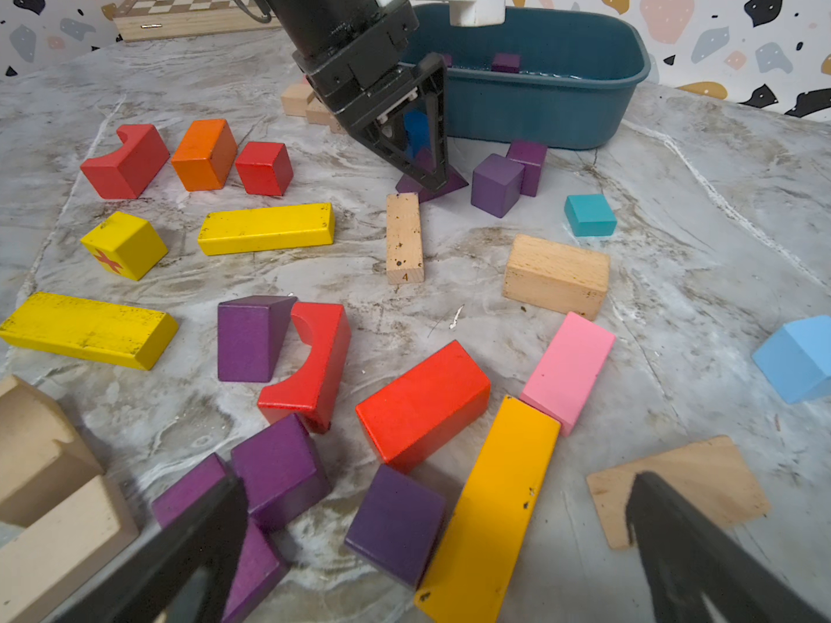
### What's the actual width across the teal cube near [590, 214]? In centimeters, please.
3.3 centimeters

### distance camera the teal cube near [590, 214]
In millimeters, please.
287 millimeters

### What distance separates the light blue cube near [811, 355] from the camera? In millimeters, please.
195 millimeters

